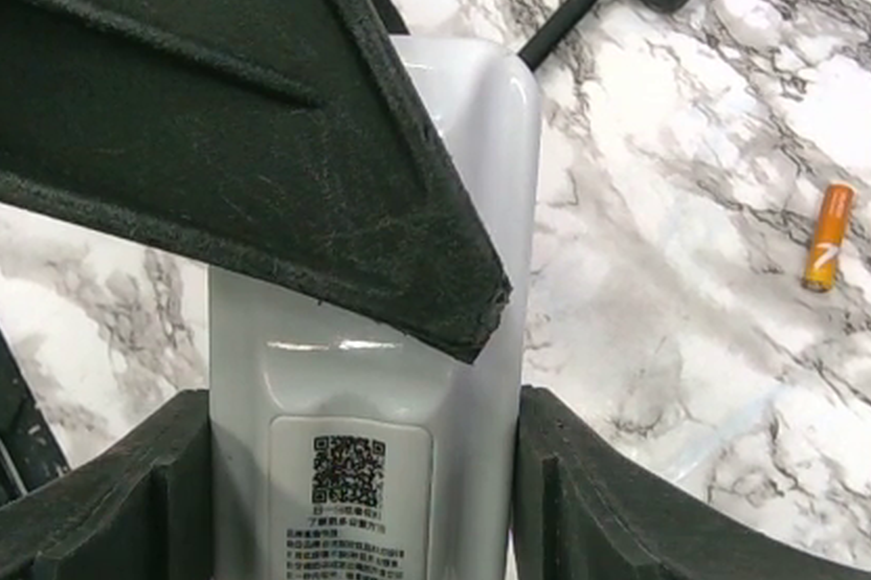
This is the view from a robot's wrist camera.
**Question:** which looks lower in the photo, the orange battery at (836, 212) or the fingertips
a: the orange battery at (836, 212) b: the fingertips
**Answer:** b

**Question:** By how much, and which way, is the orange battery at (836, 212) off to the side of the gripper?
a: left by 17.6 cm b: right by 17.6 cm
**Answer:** b

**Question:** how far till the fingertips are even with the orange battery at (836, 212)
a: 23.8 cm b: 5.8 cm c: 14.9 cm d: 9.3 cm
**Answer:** c

